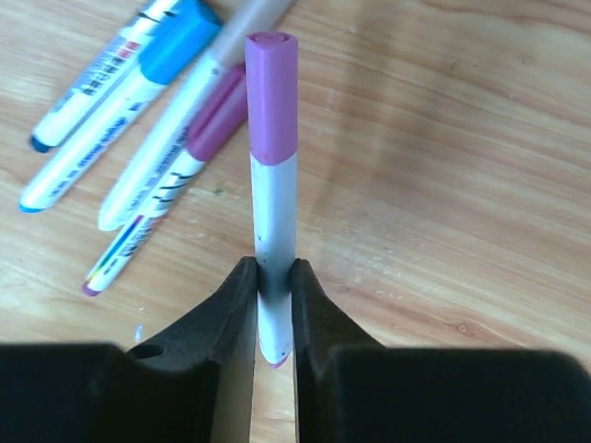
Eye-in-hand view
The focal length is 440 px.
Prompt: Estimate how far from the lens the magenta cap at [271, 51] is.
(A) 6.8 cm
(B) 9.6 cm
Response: B

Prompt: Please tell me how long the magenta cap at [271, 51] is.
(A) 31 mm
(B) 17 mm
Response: A

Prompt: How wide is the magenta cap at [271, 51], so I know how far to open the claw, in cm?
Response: 1.2 cm.

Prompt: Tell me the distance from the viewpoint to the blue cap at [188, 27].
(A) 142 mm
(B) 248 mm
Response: A

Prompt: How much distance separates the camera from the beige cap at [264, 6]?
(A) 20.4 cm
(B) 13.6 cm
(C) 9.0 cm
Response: B

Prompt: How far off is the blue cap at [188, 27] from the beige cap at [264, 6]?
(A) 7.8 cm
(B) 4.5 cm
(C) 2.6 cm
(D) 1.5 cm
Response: C

